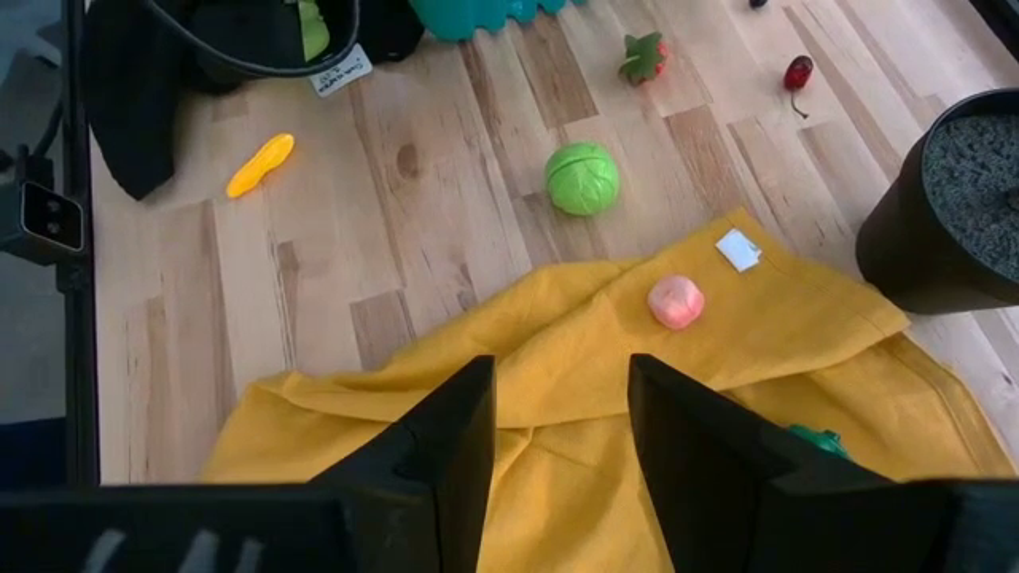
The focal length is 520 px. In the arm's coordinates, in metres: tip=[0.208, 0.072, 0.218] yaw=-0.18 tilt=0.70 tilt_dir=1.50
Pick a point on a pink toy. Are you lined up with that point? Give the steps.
Pink toy: pixel (674, 296)
Spot straight below the gripper: (572, 437)
Error right in the image ≈ 0.065 m
Error up in the image ≈ 0.080 m
Image right, in the arm's axes = (cos(yaw), sin(yaw)) = (cos(-0.18), sin(-0.18)) = (0.984, -0.179)
Image up, in the arm's axes = (-sin(yaw), cos(yaw)) = (0.179, 0.984)
Move = error right × image right + error up × image up = 0.065 × (0.984, -0.179) + 0.080 × (0.179, 0.984) = (0.078, 0.067) m
New position = tip + move = (0.208, 0.072) + (0.078, 0.067) = (0.286, 0.139) m
Length of the move = √(0.078² + 0.067²) = 0.103 m
Lined up (within 0.02 m)? 0.103 ≥ 0.02, so no
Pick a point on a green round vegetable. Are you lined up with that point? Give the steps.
Green round vegetable: pixel (581, 174)
Spot straight below the gripper: (572, 437)
Error right in the image ≈ 0.012 m
Error up in the image ≈ 0.166 m
Image right, in the arm's axes = (cos(yaw), sin(yaw)) = (cos(-0.18), sin(-0.18)) = (0.984, -0.179)
Image up, in the arm's axes = (-sin(yaw), cos(yaw)) = (0.179, 0.984)
Move = error right × image right + error up × image up = 0.012 × (0.984, -0.179) + 0.166 × (0.179, 0.984) = (0.042, 0.161) m
New position = tip + move = (0.208, 0.072) + (0.042, 0.161) = (0.250, 0.233) m
Length of the move = √(0.042² + 0.161²) = 0.166 m
Lined up (within 0.02 m)? 0.166 ≥ 0.02, so no
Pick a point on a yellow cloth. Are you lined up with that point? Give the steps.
Yellow cloth: pixel (793, 344)
Spot straight below the gripper: (572, 437)
Error right in the image ≈ 0.134 m
Error up in the image ≈ 0.051 m
Image right, in the arm's axes = (cos(yaw), sin(yaw)) = (cos(-0.18), sin(-0.18)) = (0.984, -0.179)
Image up, in the arm's axes = (-sin(yaw), cos(yaw)) = (0.179, 0.984)
Move = error right × image right + error up × image up = 0.134 × (0.984, -0.179) + 0.051 × (0.179, 0.984) = (0.141, 0.026) m
New position = tip + move = (0.208, 0.072) + (0.141, 0.026) = (0.349, 0.098) m
Length of the move = √(0.141² + 0.026²) = 0.143 m
Lined up (within 0.02 m)? 0.143 ≥ 0.02, so no
